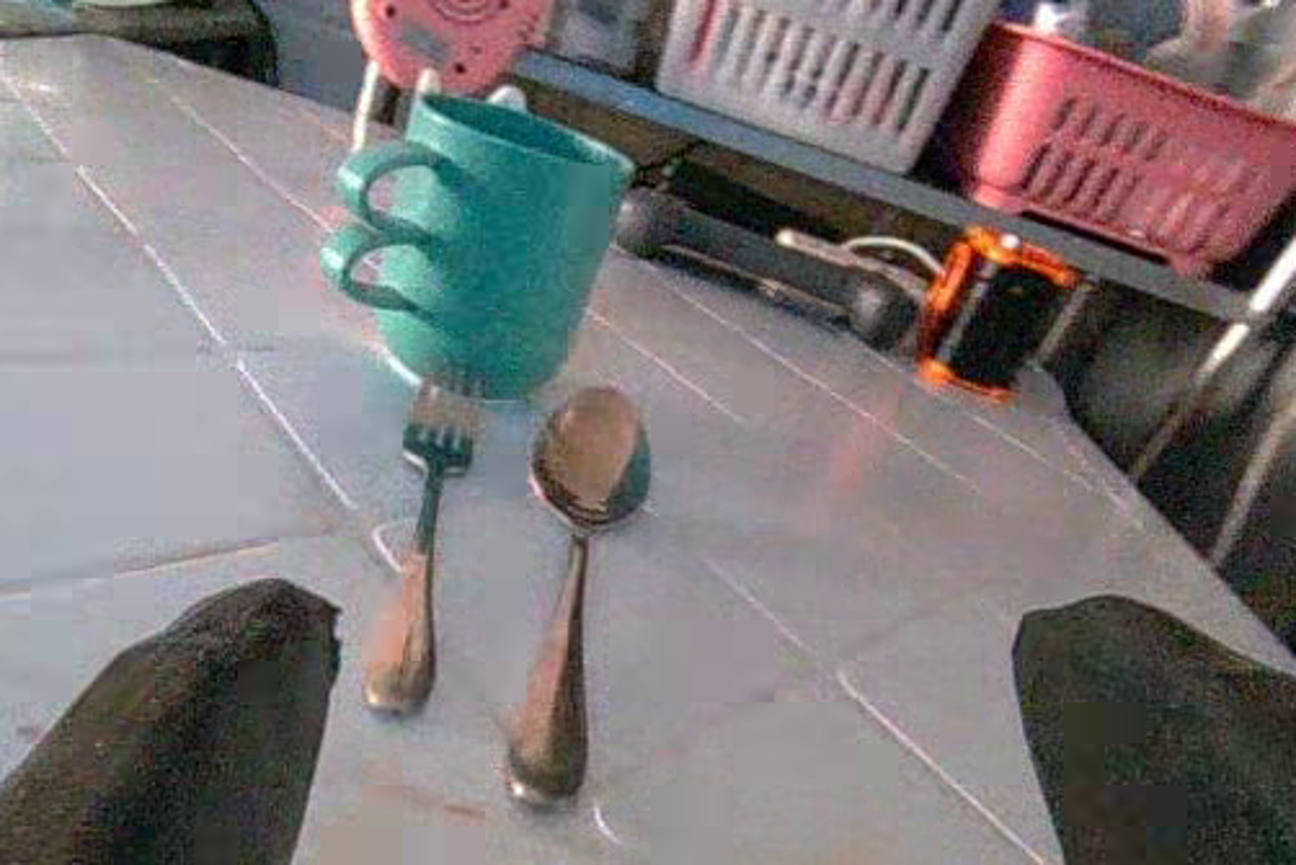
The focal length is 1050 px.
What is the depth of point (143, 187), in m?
0.49
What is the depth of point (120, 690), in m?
0.07
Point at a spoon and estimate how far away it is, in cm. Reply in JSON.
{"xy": [587, 473], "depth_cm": 33.2}
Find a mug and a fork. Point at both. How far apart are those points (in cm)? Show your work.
Mug: at (496, 231), depth ≈ 34.3 cm
Fork: at (440, 442), depth ≈ 34.2 cm
Gap across the image ≈ 7.2 cm
Depth gap = 34.3 − 34.2 = 0.1 cm
Total distance = √(gap across the image² + depth gap²) = √(7.2² + 0.1²) = 7.2 cm
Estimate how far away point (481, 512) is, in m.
0.32
